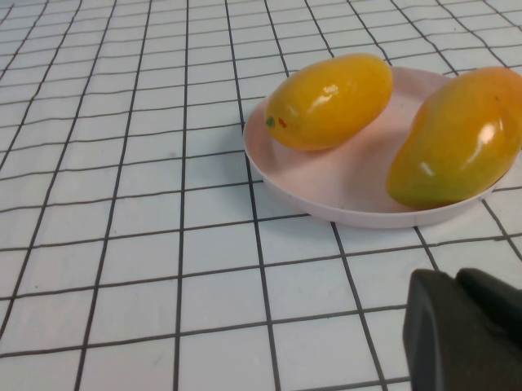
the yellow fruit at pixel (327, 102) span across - 5.5 centimeters
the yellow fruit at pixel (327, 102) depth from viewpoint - 31.9 centimeters
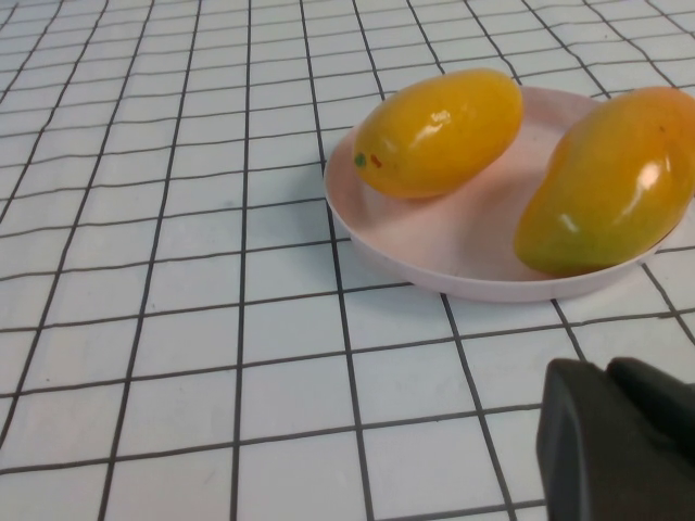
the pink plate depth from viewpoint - 33.5 centimeters
